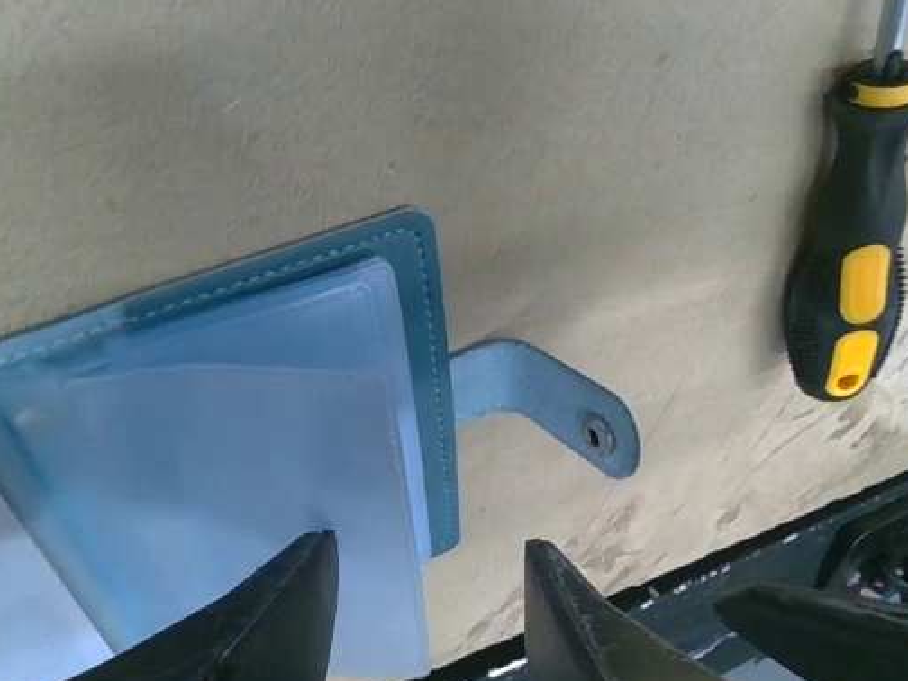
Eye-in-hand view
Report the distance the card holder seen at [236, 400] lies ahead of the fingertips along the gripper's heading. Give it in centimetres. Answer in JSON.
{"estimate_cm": 1.6}
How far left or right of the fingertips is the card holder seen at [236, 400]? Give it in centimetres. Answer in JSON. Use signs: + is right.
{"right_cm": -3.4}
